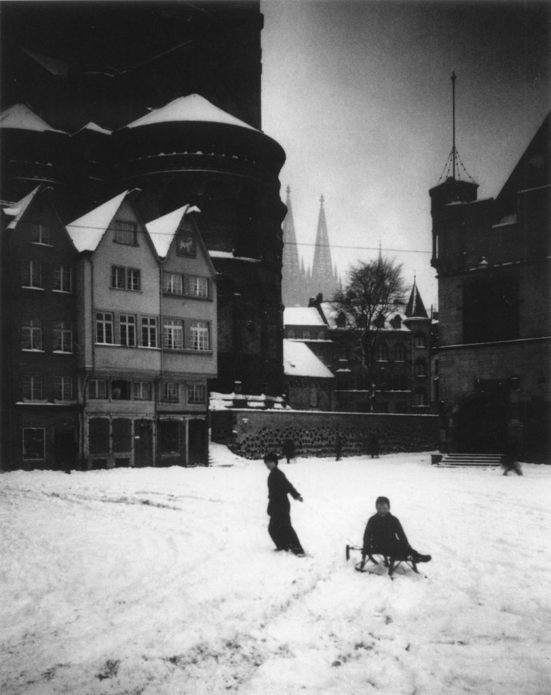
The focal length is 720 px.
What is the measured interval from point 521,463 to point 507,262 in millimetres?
9134

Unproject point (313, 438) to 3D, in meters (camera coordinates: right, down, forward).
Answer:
(2.34, 5.66, 44.91)

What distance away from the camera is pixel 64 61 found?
2041 inches

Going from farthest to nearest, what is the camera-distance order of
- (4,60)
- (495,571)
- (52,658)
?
(4,60) → (495,571) → (52,658)

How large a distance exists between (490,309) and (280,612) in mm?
27875

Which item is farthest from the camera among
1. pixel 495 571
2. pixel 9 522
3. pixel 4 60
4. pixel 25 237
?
pixel 4 60

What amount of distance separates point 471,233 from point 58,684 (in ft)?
103

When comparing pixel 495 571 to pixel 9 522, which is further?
pixel 9 522

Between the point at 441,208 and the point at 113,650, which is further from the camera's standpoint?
the point at 441,208

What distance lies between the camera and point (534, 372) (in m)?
31.8

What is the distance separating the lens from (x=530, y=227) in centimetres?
3206

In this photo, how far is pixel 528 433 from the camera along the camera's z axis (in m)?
31.7

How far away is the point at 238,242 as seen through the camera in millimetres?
49000

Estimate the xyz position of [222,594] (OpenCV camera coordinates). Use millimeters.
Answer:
(-681, 3205, 9375)

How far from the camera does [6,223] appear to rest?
3089 centimetres

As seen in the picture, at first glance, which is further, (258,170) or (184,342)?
(258,170)

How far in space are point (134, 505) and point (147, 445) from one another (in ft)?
56.6

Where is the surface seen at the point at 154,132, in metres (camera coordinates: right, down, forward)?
(-7.77, -13.82, 46.41)

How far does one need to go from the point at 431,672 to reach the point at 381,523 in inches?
163

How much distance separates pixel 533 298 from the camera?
32281 millimetres

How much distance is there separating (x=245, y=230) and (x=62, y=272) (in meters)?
18.1

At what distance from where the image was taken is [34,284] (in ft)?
107

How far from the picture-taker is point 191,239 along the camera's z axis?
3838cm
